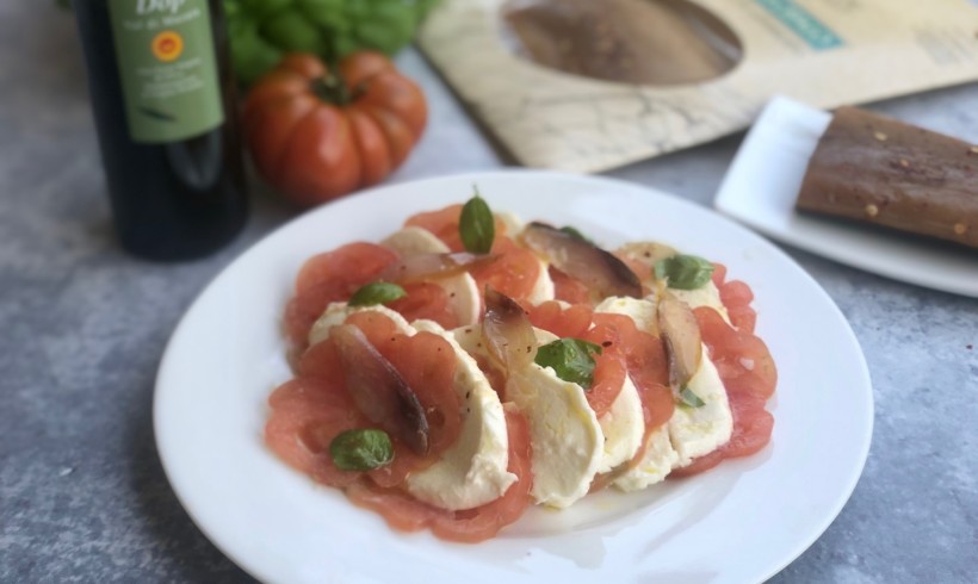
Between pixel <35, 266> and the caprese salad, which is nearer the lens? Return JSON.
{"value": "caprese salad"}
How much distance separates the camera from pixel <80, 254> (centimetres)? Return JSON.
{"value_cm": 67.9}
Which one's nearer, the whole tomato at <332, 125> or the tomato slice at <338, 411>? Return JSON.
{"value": "tomato slice"}
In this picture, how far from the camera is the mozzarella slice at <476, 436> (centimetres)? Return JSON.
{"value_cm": 48.9}
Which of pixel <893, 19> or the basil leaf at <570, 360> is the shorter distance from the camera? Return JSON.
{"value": "basil leaf at <570, 360>"}
